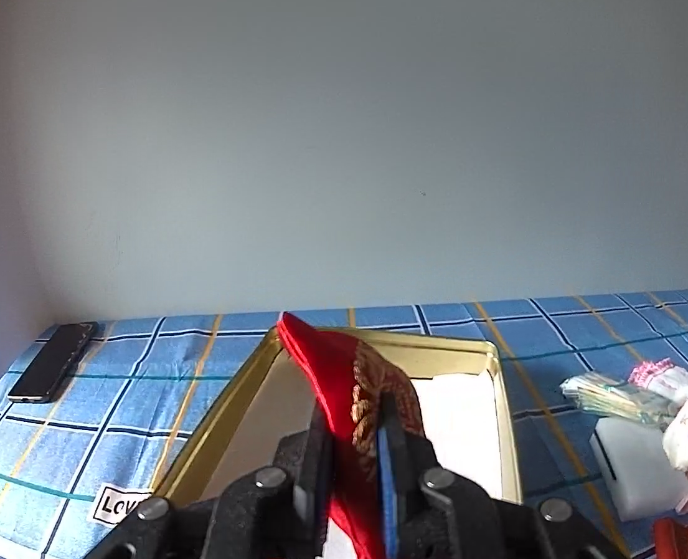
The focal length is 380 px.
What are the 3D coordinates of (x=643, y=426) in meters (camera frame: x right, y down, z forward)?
(0.230, 0.108, 0.208)

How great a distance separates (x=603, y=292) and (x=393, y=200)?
34.5cm

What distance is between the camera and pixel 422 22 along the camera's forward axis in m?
0.330

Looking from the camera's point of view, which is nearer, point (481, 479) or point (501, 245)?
point (481, 479)

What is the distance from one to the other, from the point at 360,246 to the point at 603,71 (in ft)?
1.279

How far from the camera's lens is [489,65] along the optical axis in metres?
0.348

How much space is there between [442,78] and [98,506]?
49.7 cm

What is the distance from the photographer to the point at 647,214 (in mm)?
419

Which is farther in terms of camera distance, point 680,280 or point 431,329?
point 680,280

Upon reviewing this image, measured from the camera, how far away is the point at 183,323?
0.427 metres

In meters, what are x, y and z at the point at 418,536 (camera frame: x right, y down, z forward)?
(0.015, 0.051, 0.063)

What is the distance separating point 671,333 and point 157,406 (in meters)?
0.606

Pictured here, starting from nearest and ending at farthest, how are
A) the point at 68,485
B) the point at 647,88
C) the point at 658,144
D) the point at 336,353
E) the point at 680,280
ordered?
1. the point at 336,353
2. the point at 68,485
3. the point at 647,88
4. the point at 658,144
5. the point at 680,280

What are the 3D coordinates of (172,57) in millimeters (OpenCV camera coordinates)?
(-185, -244, 332)

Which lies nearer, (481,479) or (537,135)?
(481,479)

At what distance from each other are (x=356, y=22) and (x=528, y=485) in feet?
1.445

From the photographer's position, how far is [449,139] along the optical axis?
0.384 metres

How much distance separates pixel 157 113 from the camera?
1.168 ft

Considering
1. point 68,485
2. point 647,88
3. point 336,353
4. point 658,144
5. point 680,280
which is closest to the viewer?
point 336,353

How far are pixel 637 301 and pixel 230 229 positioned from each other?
22.26 inches

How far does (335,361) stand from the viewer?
108mm

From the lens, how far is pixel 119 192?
38.7 centimetres

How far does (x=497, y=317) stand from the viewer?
0.422 meters
